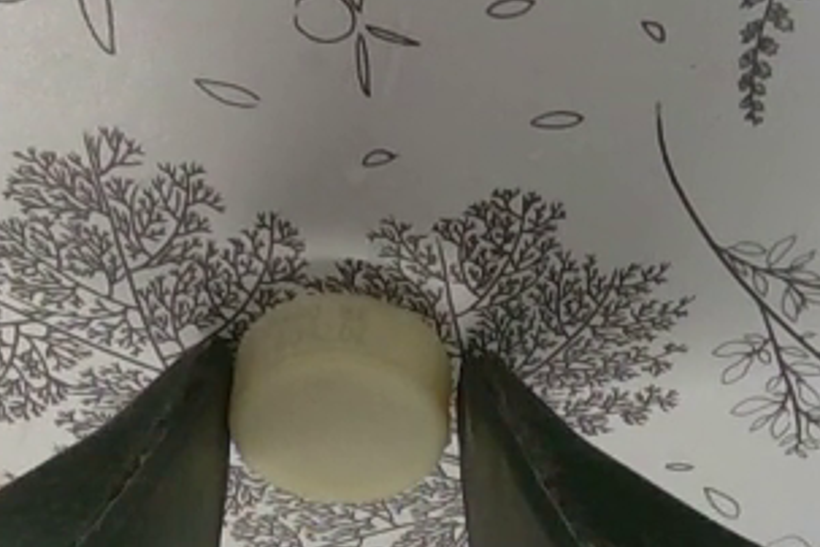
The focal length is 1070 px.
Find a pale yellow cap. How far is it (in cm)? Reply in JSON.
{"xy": [339, 407], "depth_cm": 13.8}
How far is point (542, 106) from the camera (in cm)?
12.3
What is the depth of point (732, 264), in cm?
13.5
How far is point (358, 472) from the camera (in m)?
0.144
